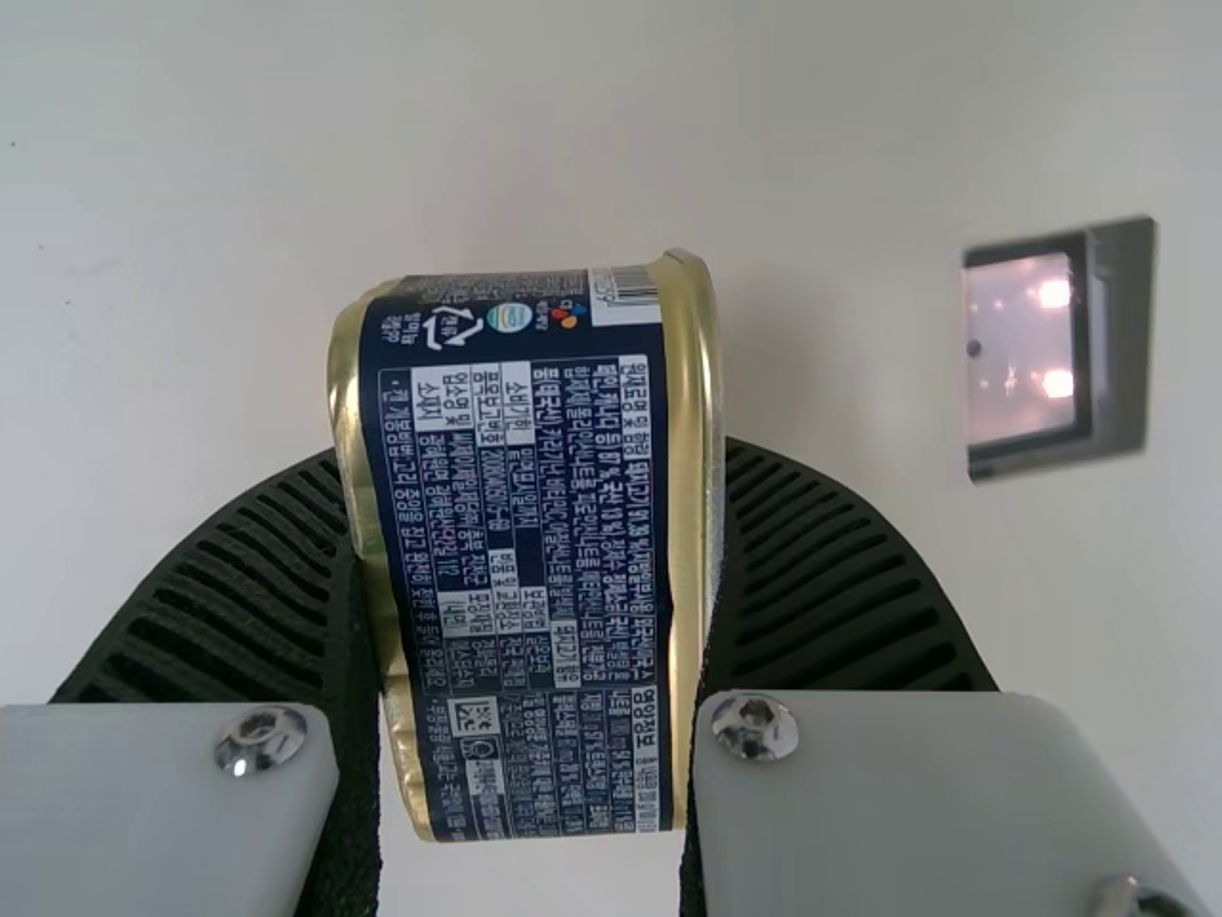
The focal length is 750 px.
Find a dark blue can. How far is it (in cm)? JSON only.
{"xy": [526, 574], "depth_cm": 9.5}
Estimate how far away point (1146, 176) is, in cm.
18.1
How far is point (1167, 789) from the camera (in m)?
0.234
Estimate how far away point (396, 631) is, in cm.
9.6
